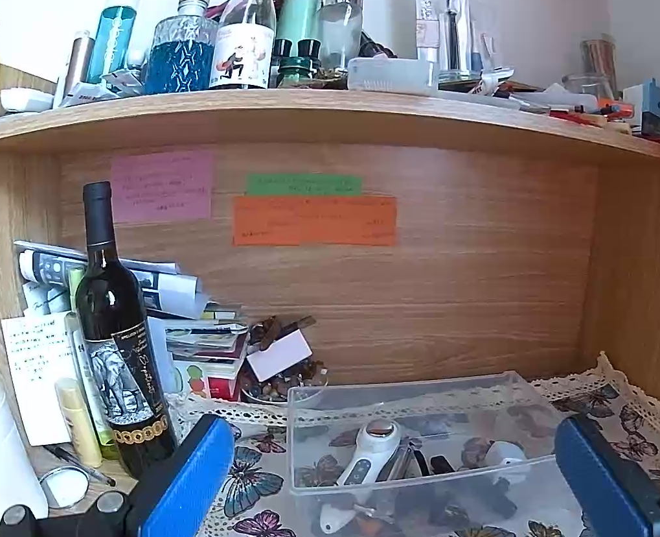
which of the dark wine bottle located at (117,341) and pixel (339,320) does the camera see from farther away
pixel (339,320)
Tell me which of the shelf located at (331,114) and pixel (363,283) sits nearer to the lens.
shelf located at (331,114)
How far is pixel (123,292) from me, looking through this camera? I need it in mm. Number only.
323
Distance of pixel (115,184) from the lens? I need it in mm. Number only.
466
